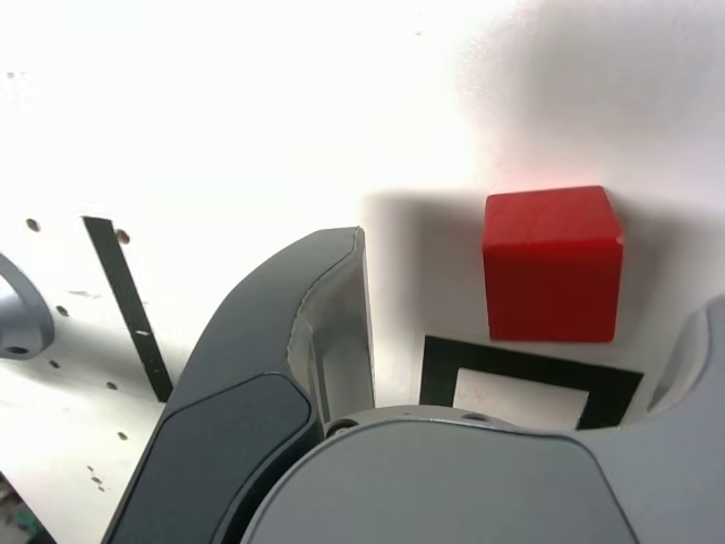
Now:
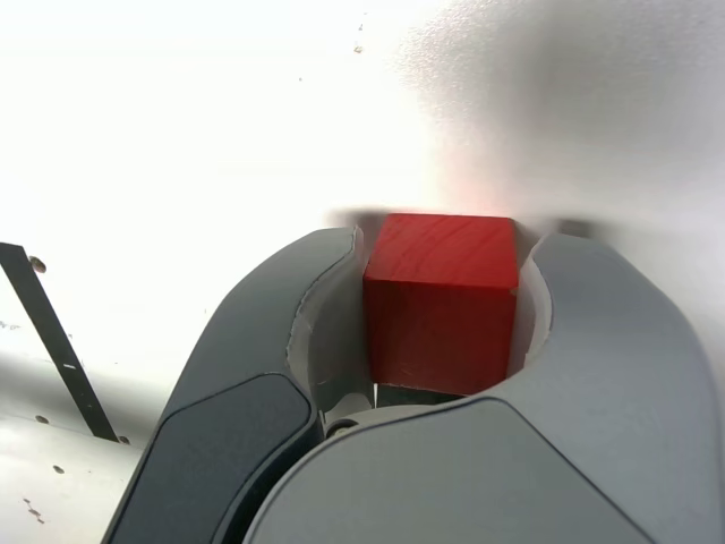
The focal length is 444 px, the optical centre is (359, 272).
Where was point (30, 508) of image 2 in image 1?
[92, 476]
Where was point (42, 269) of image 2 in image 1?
[126, 240]
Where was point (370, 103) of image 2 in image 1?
[428, 78]
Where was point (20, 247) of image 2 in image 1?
[109, 221]
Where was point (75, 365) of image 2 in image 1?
[147, 331]
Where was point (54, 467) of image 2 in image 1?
[119, 434]
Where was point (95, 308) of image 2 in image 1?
[170, 276]
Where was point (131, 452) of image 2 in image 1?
hidden
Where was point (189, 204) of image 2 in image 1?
[263, 175]
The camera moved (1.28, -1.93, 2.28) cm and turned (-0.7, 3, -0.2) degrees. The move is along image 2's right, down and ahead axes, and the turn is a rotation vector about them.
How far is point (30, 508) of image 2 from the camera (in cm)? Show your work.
Same point in image 1: (92, 476)
Lens distortion: small
With the camera's turn undone = (92, 476) rotated by (0.7, -3, 0.2) degrees = (60, 475)
Shift in y = 475 - 508 = -33 px
Pixels from centre = 475 - 272 = 203 px
Depth = (focal length · move down - pixels from centre · move ahead) / shift = (444 · (-1.93) - 203 · 2.28) / (-33) = (-856.92 - 462.84) / (-33) = -1319.76 / (-33) = 40.0 cm
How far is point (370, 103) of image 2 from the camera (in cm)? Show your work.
Same point in image 1: (428, 78)
Lens distortion: small
With the camera's turn undone = (428, 78) rotated by (0.7, -3, 0.2) degrees = (405, 73)
Shift in x = 405 - 370 = 35 px
Pixels from centre = 405 - 359 = 46 px
Depth = (focal length · move right - pixels from centre · move ahead) / shift = (444 · 1.28 - 46 · 2.28) / 35 = (568.32 - 104.88) / 35 = 463.44 / 35 = 13.2 cm
